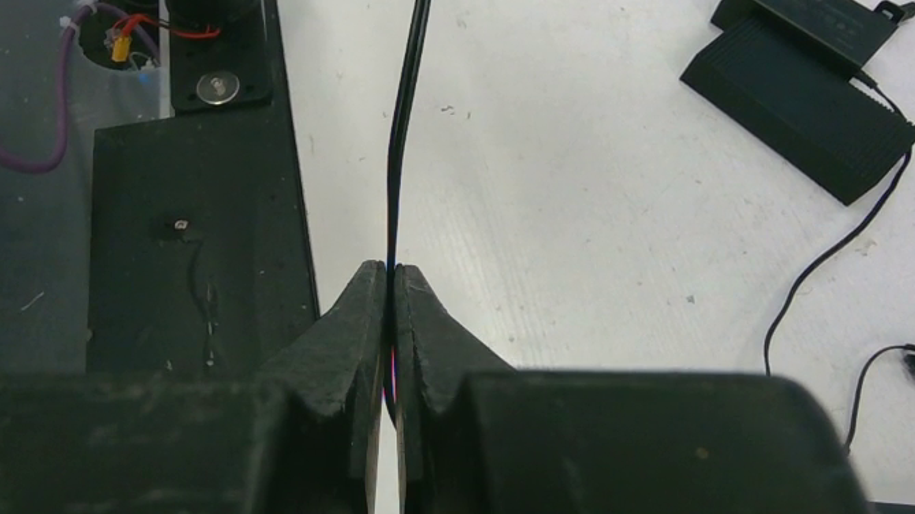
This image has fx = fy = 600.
Measured end to end, the black adapter block at (761, 74) is approximately 13.6cm.
From where the picture was taken, the black adapter block at (761, 74) is about 40.8cm away.
